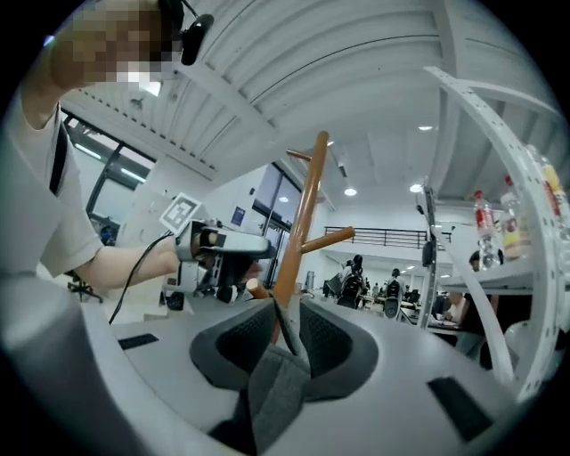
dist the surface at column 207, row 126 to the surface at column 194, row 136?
Approx. 0.44m.
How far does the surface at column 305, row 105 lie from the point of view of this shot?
Approx. 1.07m.
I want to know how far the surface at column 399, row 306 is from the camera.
Approx. 2.17m.
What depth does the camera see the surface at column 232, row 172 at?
Approx. 2.17m.
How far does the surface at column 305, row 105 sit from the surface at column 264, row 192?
Approx. 3.20m.
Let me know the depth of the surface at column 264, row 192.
Approx. 4.15m.
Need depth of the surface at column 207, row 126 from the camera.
Approx. 1.55m.
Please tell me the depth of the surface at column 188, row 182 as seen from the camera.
Approx. 2.28m.
